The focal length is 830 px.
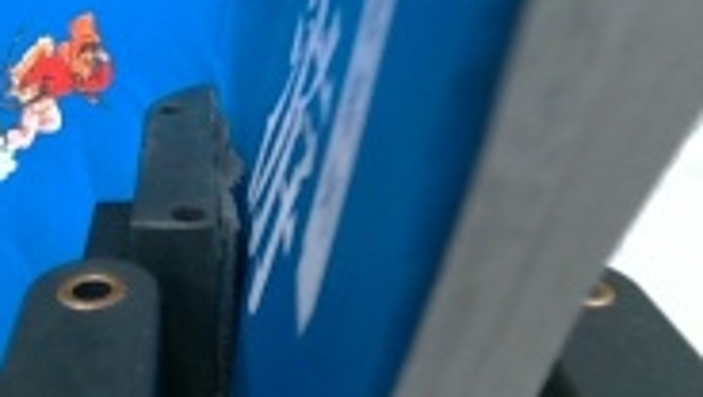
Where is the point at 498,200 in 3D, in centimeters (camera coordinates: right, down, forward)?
(0.8, 0.0, 4.6)

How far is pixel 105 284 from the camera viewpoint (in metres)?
0.073

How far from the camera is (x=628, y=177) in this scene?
1.85 inches

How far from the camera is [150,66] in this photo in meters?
0.122

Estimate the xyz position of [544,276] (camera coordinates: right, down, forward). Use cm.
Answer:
(1.1, 0.4, 5.1)

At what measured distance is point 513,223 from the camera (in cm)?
4.7

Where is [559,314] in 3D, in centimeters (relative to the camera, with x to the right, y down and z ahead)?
(1.2, 0.7, 5.3)

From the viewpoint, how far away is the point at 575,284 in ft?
0.170

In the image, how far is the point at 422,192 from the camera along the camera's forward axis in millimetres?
47

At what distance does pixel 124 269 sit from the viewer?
7.4 centimetres

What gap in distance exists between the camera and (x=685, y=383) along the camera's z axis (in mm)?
69

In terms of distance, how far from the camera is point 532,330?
0.054 m
